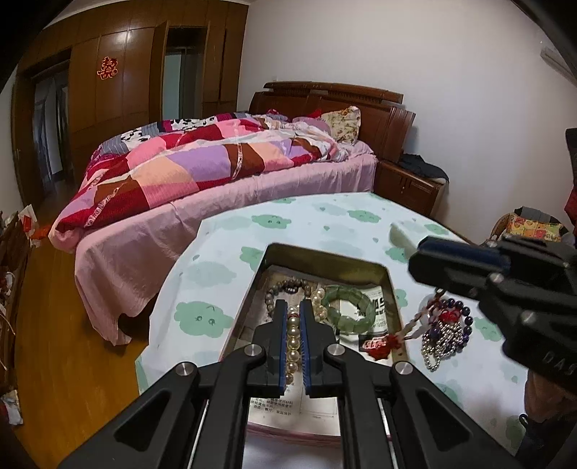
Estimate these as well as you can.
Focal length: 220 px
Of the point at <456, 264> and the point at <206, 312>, the point at <456, 264> is higher.
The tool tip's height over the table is 8.7 cm.
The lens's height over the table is 19.4 cm.
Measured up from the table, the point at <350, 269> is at 2.3 cm.
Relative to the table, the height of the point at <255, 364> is 11.6 cm.
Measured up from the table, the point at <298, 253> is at 3.0 cm.
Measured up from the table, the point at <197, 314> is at 0.0 cm.
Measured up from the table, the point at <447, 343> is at 1.7 cm.
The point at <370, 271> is 2.7 cm above the table.
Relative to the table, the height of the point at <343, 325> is 1.9 cm.
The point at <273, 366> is 11.6 cm above the table.
